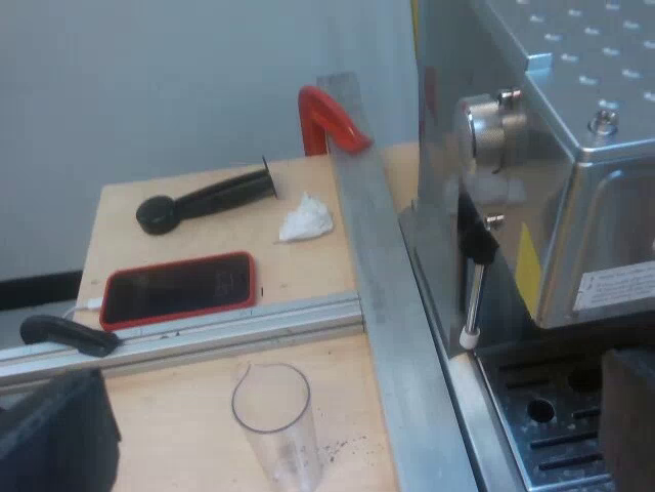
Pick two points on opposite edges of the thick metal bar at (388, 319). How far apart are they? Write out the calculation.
True size: about 5.1 cm
Edge pixels: (365, 326), (423, 309)
Size in the image = sqrt((423 - 365)^2 + (326 - 309)^2) = 60 px
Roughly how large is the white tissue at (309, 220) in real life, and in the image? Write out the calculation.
True size: about 5.0 cm
Edge pixels: (294, 240), (323, 204)
Size in the image = sqrt((323 - 294)^2 + (240 - 204)^2) = 46 px
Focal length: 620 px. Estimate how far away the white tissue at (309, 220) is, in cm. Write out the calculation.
Distance from the camera = focal length * true size / size in the image = 620 * 5.0 / 46 = 67.4 cm
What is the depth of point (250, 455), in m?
0.501
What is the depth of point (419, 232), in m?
0.548
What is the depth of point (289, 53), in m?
1.135
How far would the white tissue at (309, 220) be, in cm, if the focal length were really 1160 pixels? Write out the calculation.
Distance from the camera = focal length * true size / size in the image = 1160 * 5.0 / 46 = 126.1 cm
